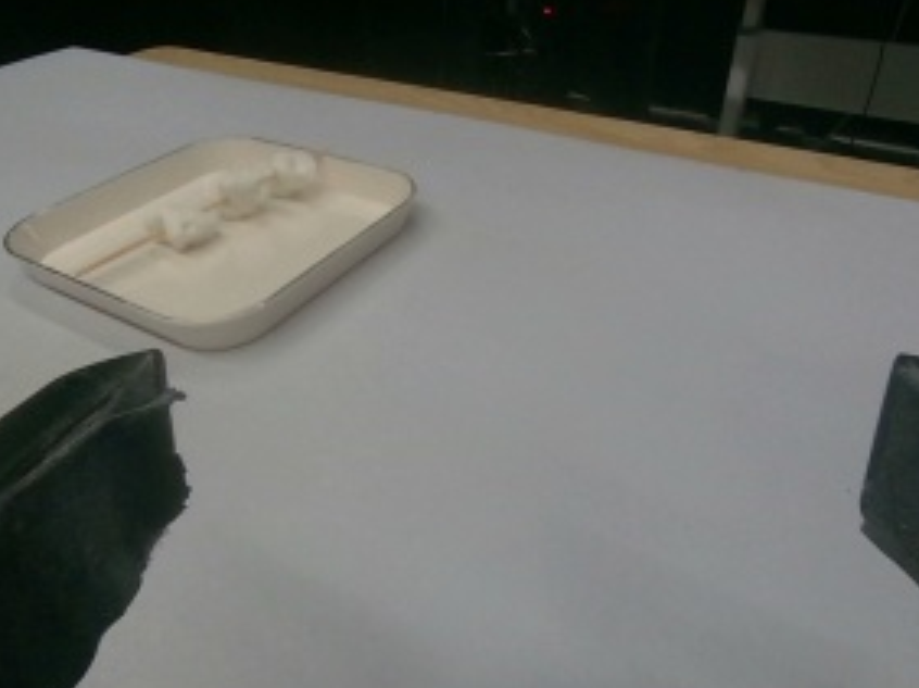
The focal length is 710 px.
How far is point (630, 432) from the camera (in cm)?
23.1
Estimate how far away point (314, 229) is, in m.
0.346
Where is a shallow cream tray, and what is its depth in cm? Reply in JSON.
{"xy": [213, 295], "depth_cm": 30.1}
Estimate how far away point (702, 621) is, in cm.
17.7
